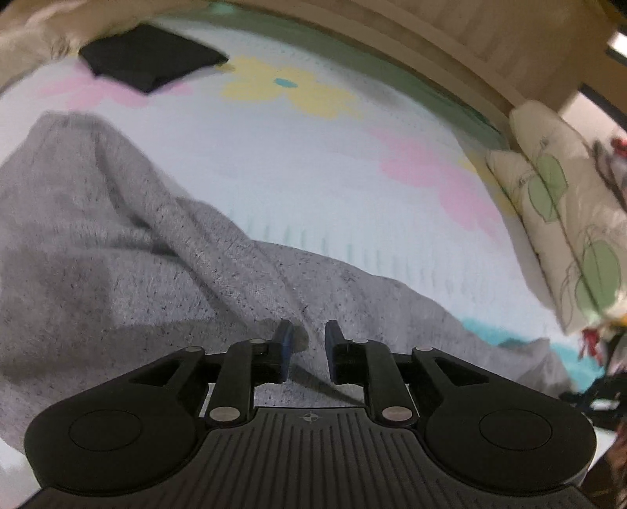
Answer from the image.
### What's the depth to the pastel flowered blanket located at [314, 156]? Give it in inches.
around 14.7in

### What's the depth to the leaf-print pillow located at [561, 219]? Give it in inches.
around 17.5in

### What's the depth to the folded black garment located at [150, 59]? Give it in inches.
around 14.0in

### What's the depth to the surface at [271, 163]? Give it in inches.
around 13.2in

